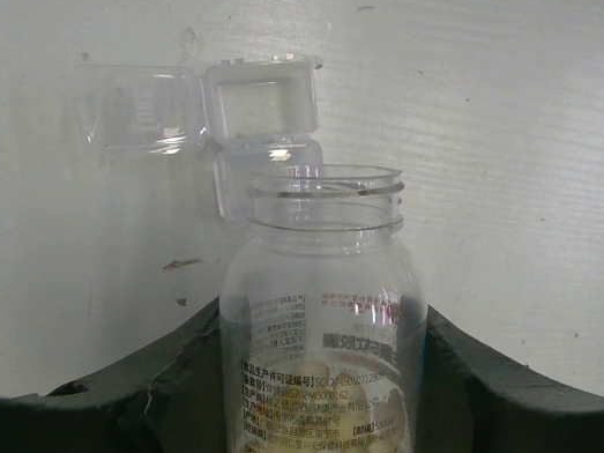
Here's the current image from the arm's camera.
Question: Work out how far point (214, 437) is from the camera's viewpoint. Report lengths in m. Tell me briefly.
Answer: Point (214, 437) appears at a camera distance of 0.106 meters.

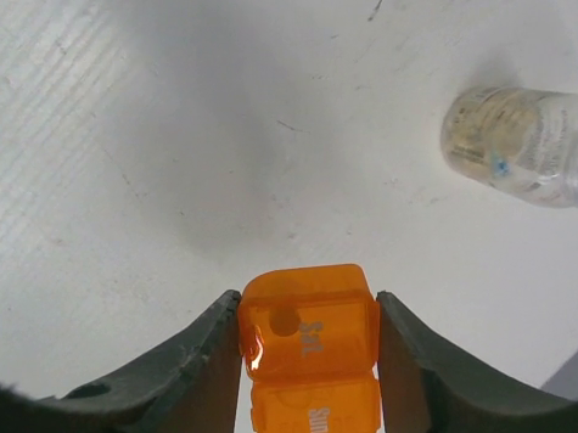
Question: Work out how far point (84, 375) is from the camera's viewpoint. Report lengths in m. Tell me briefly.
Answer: Point (84, 375) appears at a camera distance of 0.245 meters.

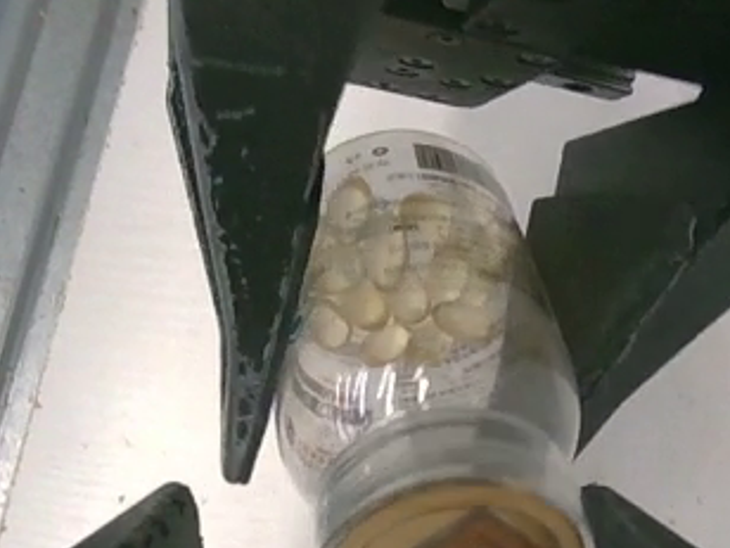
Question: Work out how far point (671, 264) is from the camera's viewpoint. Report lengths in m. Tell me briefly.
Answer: Point (671, 264) appears at a camera distance of 0.139 meters.

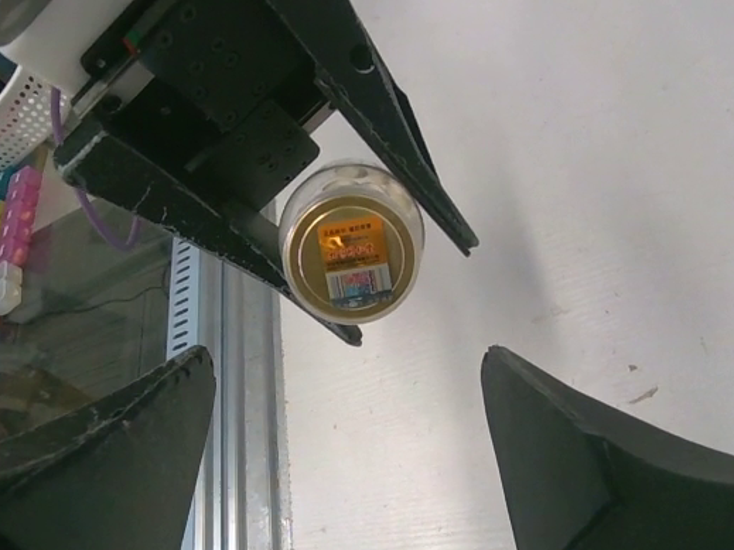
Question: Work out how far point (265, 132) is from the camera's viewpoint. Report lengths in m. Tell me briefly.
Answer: Point (265, 132) appears at a camera distance of 0.213 meters.

